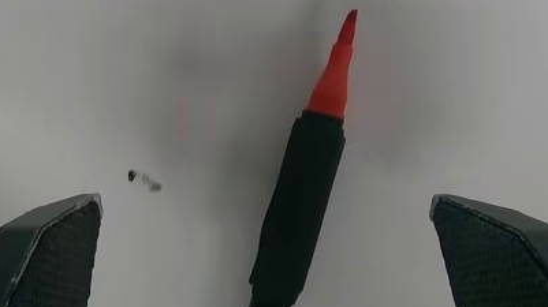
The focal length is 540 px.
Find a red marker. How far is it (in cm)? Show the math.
Position in the image: (295, 210)
Endpoints: (260, 245), (311, 259)
Size in pixels = √((311 − 260)² + (259 − 245)²) = 53 px
True size ≈ 1.2 cm
Distance from the camera = focal length × true size ÷ size in pixels = 540 × 1.2 ÷ 53 = 12.2 cm
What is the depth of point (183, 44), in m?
0.142
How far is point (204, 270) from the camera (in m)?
0.135
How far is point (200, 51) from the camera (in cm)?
14.1
